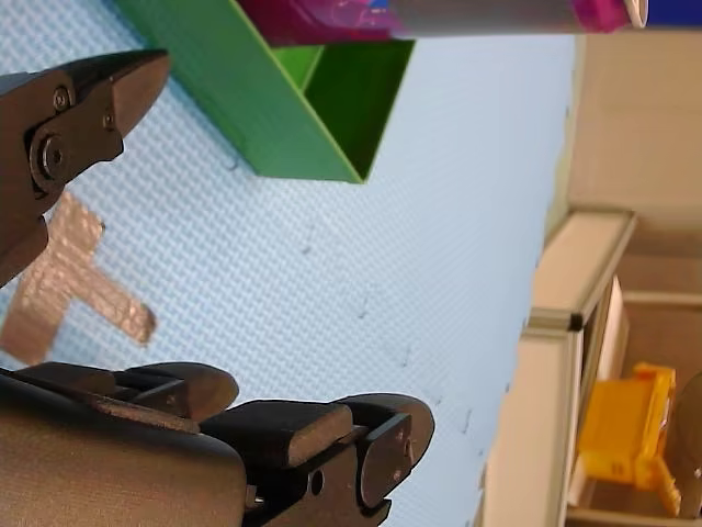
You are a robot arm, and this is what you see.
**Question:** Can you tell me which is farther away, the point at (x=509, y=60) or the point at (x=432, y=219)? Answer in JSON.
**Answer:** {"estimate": "point at (x=509, y=60)"}

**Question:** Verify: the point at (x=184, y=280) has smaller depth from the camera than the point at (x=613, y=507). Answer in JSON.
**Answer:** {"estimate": true}

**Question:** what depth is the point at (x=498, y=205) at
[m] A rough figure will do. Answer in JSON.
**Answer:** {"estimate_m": 0.50}

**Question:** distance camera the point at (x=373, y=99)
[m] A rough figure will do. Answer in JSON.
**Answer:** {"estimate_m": 0.29}

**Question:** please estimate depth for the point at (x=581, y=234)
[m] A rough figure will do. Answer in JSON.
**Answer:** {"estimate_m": 1.63}

